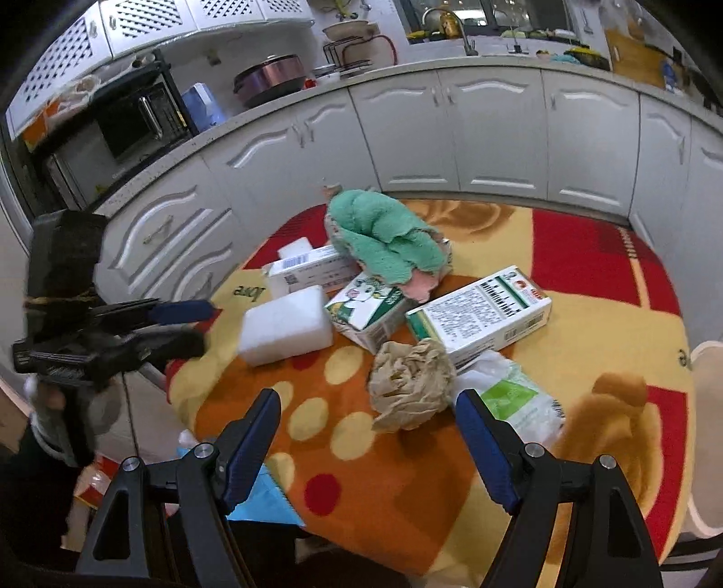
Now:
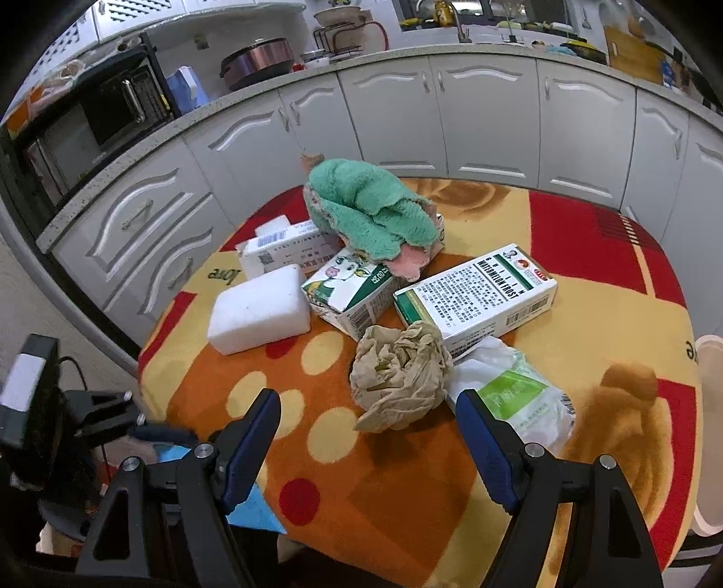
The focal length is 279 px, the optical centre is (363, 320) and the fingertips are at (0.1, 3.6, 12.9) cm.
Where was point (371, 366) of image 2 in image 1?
[386, 376]
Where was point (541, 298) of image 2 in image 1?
[537, 315]
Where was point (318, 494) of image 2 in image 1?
[339, 488]
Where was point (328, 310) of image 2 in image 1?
[348, 328]
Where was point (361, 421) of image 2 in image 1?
[377, 422]
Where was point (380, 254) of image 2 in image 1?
[394, 279]
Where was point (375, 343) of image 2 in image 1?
[390, 357]
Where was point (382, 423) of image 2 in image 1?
[395, 424]
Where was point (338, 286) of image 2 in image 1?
[357, 307]
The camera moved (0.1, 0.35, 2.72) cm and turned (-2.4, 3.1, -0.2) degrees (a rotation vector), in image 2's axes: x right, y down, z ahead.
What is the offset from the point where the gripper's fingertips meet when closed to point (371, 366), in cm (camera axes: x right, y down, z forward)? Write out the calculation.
Match in image 1: (386, 376)
Lens distortion: small
Corrected for the turn = (386, 376) rotated by (2.4, -3.1, 0.2) degrees = (371, 364)
Disparity in y = 364 - 366 = -2 px, too small to triangulate
Depth ≈ 13.1 cm
Right of the camera = (x - centre x) * depth / focal length = (371 - 363) * 13.1 / 279 = 0.4 cm
Down from the camera = (y - centre y) * depth / focal length = (366 - 320) * 13.1 / 279 = 2.2 cm
From the fingertips = (right, down, depth) - fingertips = (0.4, 2.2, 13.1) - (0.1, 3.6, 12.9) = (0.3, -1.4, 0.2) cm
Between the fingers? maybe
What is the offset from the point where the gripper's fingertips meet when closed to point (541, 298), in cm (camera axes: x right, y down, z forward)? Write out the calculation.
Match in image 1: (537, 315)
Lens distortion: significant, but it mostly cancels in the depth
Corrected for the turn = (537, 315) rotated by (2.4, -3.1, 0.2) degrees = (517, 304)
Disparity in x = 517 - 541 = -24 px
Pixels from centre = 517 - 363 = 154 px
Depth = (focal length * move right - pixels from centre * move ahead) / disparity = (279 * 0.1 - 154 * 2.72) / (-24) = (27.9 - 418.88) / (-24) = -390.98 / (-24) = 16.3 cm
Right of the camera ≈ 12.2 cm
Down from the camera ≈ -1.6 cm
From the fingertips = (right, down, depth) - fingertips = (12.2, -1.6, 16.3) - (0.1, 3.6, 12.9) = (12.1, -5.2, 3.4) cm
Between the fingers? no
